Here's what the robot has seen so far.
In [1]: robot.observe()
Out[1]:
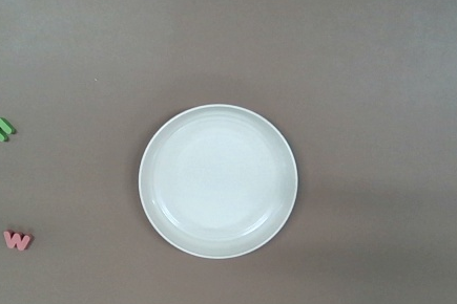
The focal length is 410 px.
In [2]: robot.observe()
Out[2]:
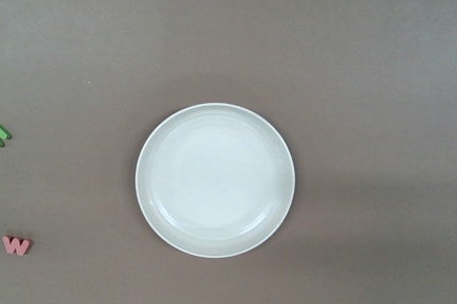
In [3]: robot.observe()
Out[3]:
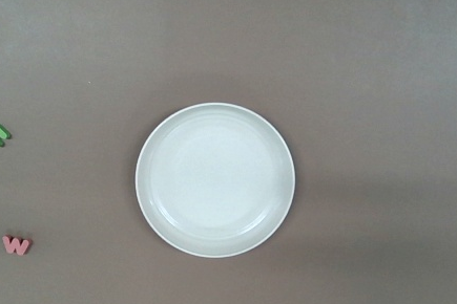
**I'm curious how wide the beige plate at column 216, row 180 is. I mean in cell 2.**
approximately 19.9 cm

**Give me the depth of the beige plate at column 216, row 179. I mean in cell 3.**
approximately 52.6 cm

